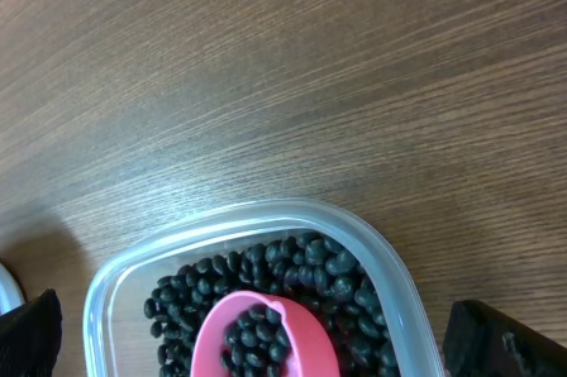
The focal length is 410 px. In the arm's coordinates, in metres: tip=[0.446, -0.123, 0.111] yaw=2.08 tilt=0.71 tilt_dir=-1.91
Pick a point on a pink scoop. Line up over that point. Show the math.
Pink scoop: pixel (310, 376)
Going straight down, the gripper lands at: (357, 272)
Gap right in the image ≈ -0.015 m
Gap up in the image ≈ -0.039 m
Image right, in the arm's axes = (cos(yaw), sin(yaw)) = (cos(2.08), sin(2.08)) = (-0.487, 0.873)
Image up, in the arm's axes = (-sin(yaw), cos(yaw)) = (-0.873, -0.487)
Move = gap right · image right + gap up · image up = -0.015 · (-0.487, 0.873) + (-0.039) · (-0.873, -0.487) = (0.041, 0.006) m
Goal = tip + move = (0.446, -0.123) + (0.041, 0.006) = (0.487, -0.117) m
Distance to move = √(0.041² + 0.006²) = 0.041 m
Lined up already (within 0.02 m)? 0.041 ≥ 0.02, so no
